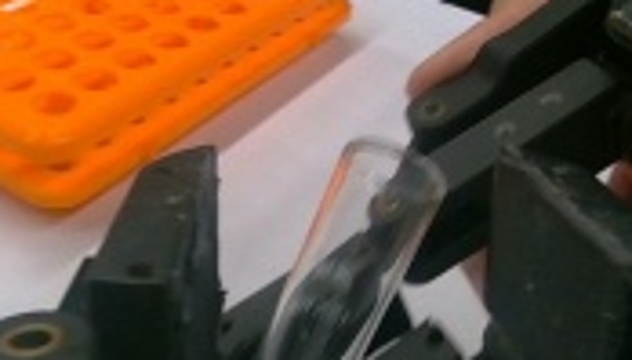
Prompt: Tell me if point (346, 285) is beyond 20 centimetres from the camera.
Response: nope

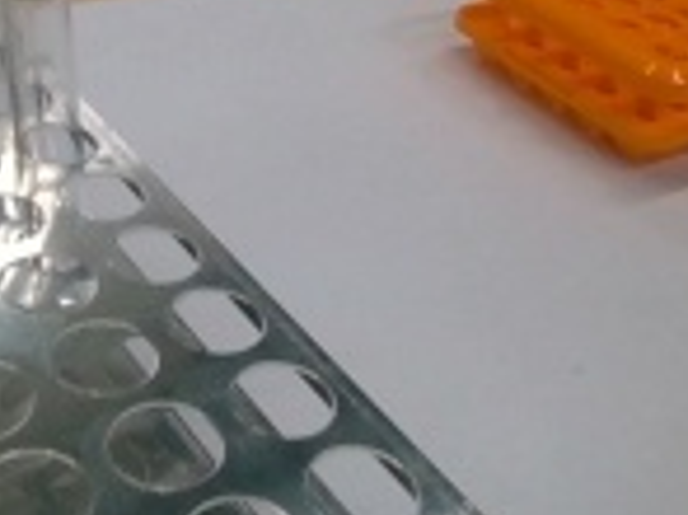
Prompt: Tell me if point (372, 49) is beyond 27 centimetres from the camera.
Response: yep

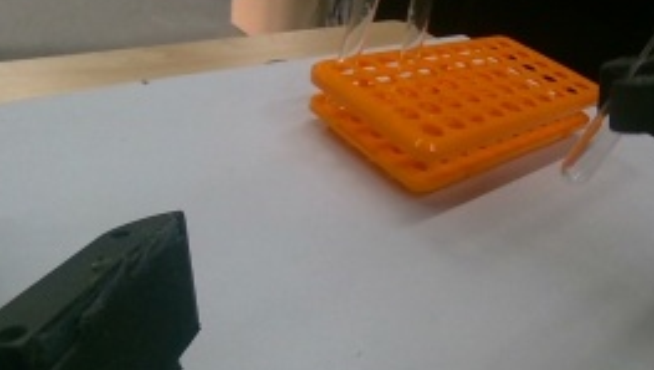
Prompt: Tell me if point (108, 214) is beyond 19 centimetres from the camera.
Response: yep

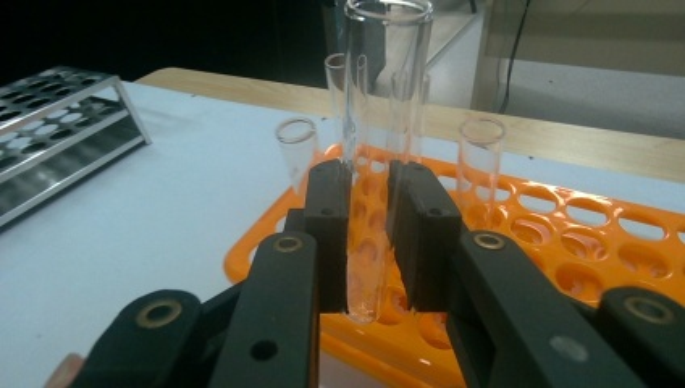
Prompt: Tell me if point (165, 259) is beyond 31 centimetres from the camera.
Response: nope

